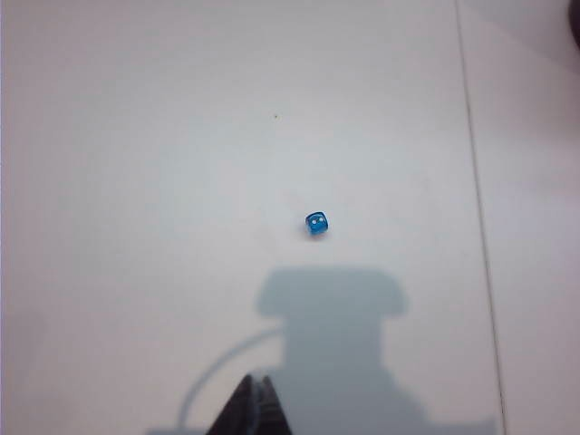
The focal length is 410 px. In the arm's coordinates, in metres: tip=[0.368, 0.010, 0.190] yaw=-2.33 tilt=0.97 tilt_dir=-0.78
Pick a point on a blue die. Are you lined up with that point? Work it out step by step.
Blue die: pixel (317, 222)
Going straight down, the gripper lands at: (270, 391)
Error right in the image: about 0.024 m
Error up in the image: about 0.098 m
Image right, in the arm's axes = (cos(yaw), sin(yaw)) = (cos(-2.33), sin(-2.33)) = (-0.688, -0.725)
Image up, in the arm's axes = (-sin(yaw), cos(yaw)) = (0.725, -0.688)
Move = error right * image right + error up * image up = 0.024 * (-0.688, -0.725) + 0.098 * (0.725, -0.688) = (0.055, -0.085) m
Target = tip + move = (0.368, 0.010) + (0.055, -0.085) = (0.423, -0.075) m
Length of the move = sqrt(0.055^2 + (-0.085)^2) = 0.101 m
Lined up (within 0.02 m)? 0.101 >= 0.02, so no
